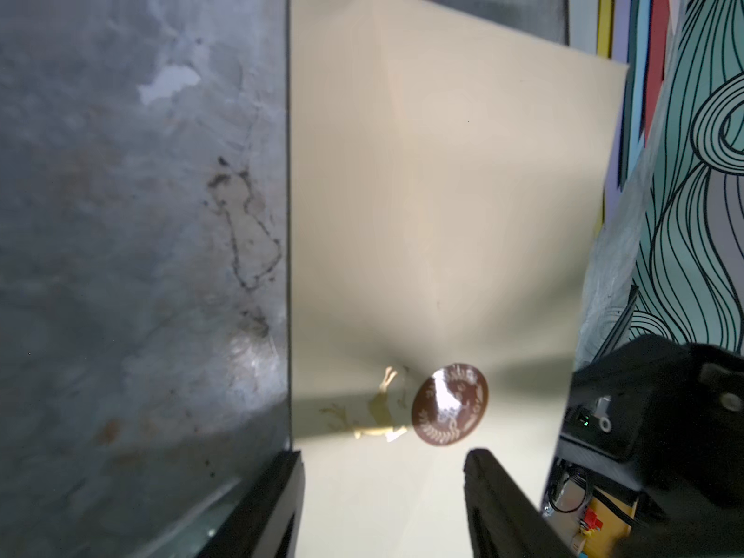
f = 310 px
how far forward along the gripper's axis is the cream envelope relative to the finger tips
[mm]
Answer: 39 mm
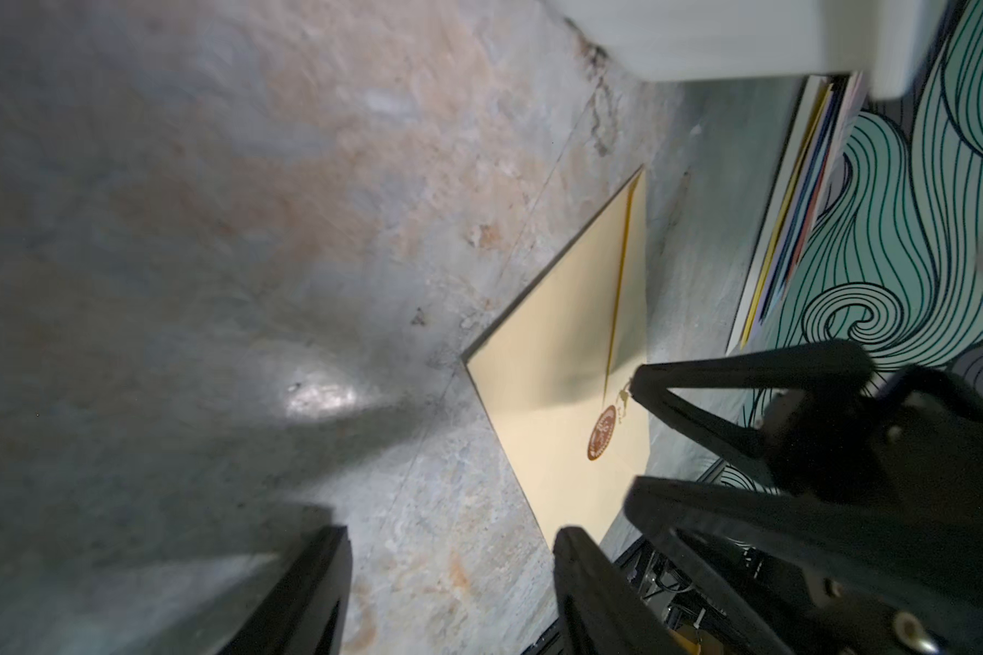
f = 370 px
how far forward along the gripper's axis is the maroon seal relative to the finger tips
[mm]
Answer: 99 mm
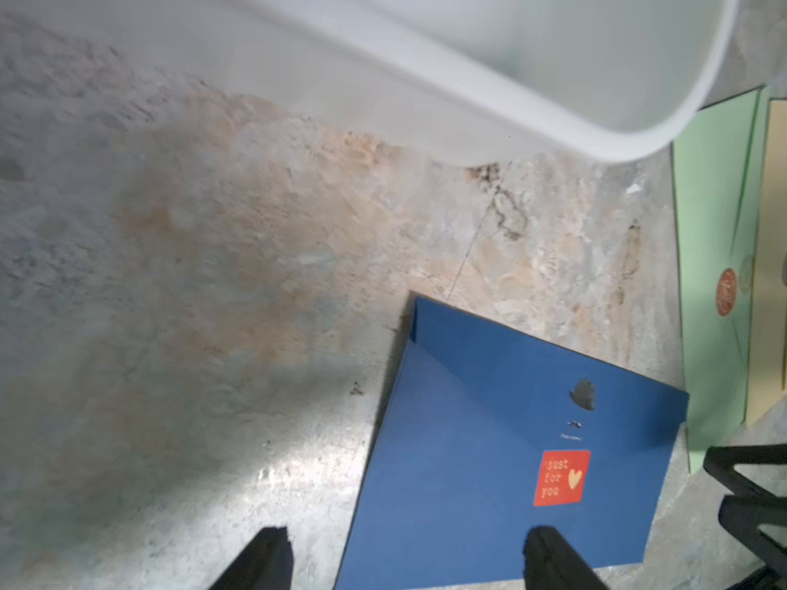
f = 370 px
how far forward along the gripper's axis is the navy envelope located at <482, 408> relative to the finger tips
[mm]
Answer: 68 mm
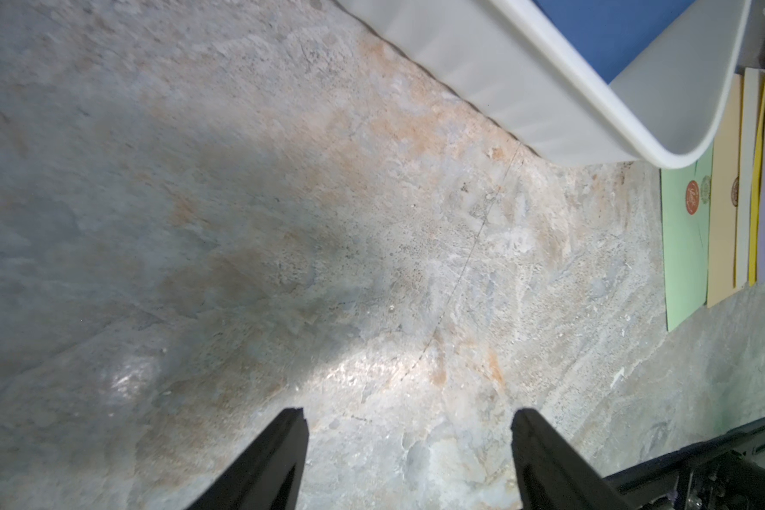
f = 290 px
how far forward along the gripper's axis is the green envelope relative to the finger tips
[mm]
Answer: 202 mm
